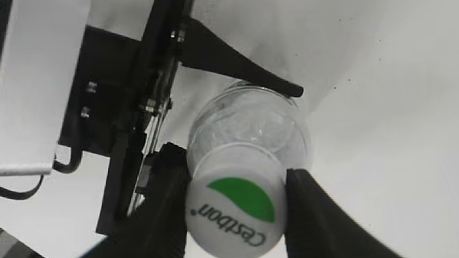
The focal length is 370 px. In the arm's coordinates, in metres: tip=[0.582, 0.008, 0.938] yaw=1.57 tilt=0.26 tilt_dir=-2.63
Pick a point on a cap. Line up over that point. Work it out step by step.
Cap: at (236, 211)
Spot straight below the gripper: (237, 198)
Offset right in the picture ≈ 0.001 m
Offset up in the picture ≈ 0.002 m
Picture right, in the arm's axes = (cos(yaw), sin(yaw)) = (cos(1.57), sin(1.57)) = (0.001, 1.000)
Picture up, in the arm's axes = (-sin(yaw), cos(yaw)) = (-1.000, 0.001)
Move = offset right × picture right + offset up × picture up = 0.001 × (0.001, 1.000) + 0.002 × (-1.000, 0.001) = (-0.002, 0.001) m
Goal = tip + move = (0.582, 0.008) + (-0.002, 0.001) = (0.580, 0.009) m
Distance to move = √((-0.002)² + 0.001²) = 0.002 m
Already lined up (within 0.02 m)? 0.002 < 0.02, so yes
